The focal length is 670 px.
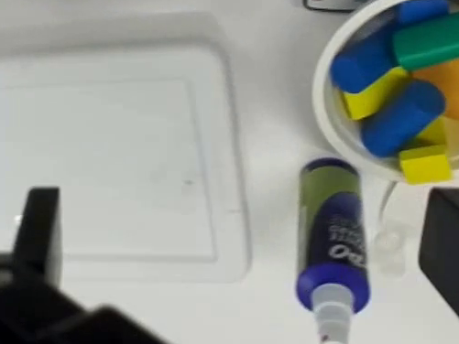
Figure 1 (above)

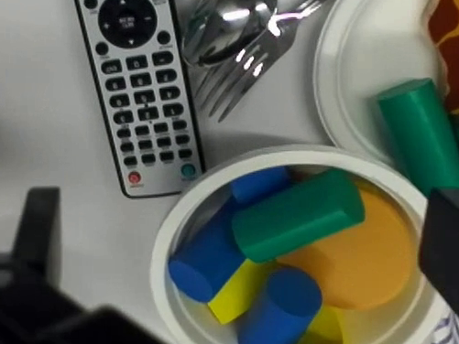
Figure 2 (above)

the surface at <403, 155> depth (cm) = 38
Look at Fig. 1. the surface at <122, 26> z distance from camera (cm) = 55
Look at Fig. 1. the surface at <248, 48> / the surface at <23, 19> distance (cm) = 19
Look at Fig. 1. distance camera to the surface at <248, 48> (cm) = 55
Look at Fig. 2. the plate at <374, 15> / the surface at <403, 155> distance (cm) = 8
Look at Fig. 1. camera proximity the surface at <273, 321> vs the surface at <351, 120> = surface at <351, 120>
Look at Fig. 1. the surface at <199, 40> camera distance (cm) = 43
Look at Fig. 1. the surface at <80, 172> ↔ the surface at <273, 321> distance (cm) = 31
